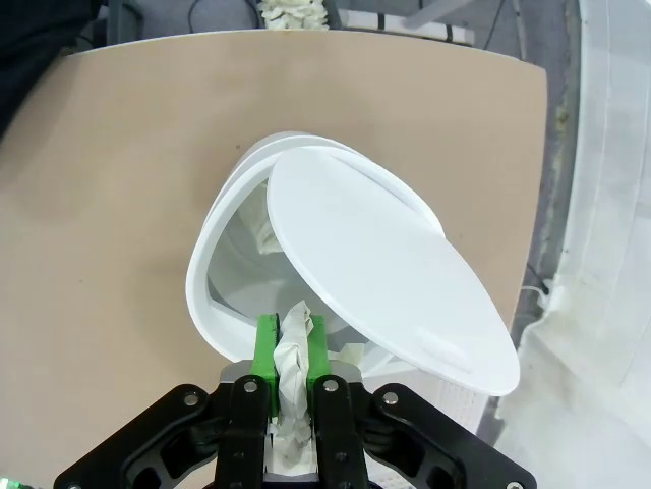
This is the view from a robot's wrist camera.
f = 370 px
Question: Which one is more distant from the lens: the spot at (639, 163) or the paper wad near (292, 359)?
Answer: spot at (639, 163)

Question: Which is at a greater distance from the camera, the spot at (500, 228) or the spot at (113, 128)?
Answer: spot at (500, 228)

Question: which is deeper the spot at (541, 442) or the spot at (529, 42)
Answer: spot at (541, 442)

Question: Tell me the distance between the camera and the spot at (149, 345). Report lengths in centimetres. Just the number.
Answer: 33.6

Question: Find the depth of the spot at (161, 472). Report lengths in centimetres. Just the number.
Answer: 8.5

